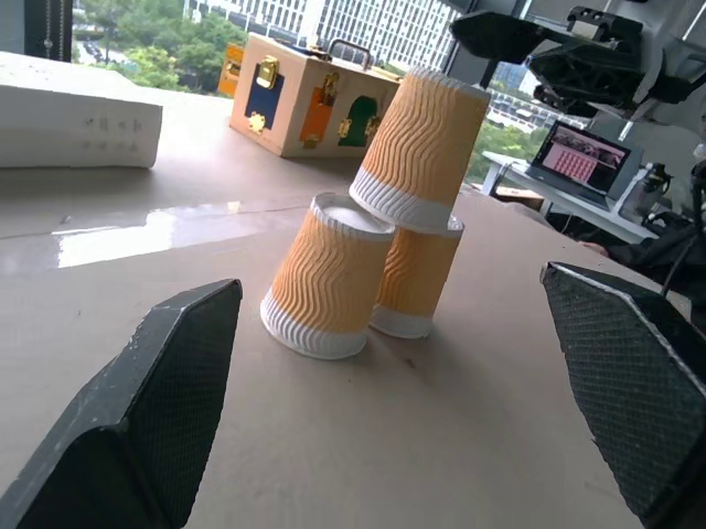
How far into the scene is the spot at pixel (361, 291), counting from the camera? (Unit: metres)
About 0.256 metres

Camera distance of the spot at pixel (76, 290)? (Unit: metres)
About 0.247 metres

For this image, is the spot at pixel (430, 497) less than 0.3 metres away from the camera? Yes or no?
Yes

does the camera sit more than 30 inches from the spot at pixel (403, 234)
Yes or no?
No

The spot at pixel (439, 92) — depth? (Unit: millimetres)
About 240 millimetres

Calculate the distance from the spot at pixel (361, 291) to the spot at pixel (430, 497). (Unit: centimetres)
About 11.3 centimetres

